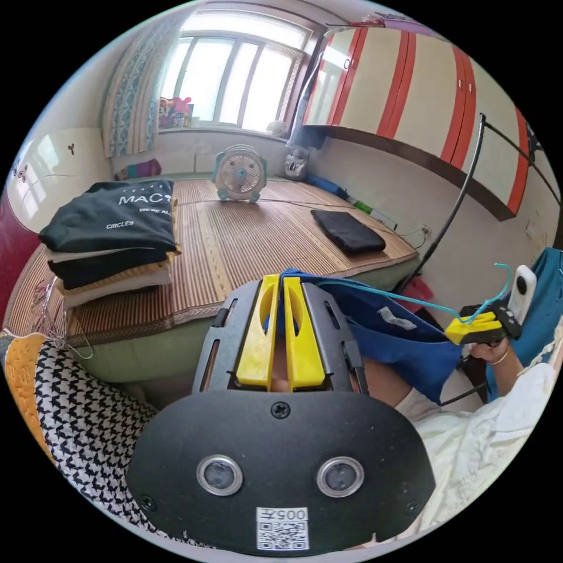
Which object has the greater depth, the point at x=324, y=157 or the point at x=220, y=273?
The point at x=324, y=157.
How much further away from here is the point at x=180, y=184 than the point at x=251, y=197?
17.7 cm.
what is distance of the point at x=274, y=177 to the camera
203.6 cm.
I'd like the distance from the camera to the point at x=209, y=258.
58.8 cm.
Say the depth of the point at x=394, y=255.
102.6 cm.
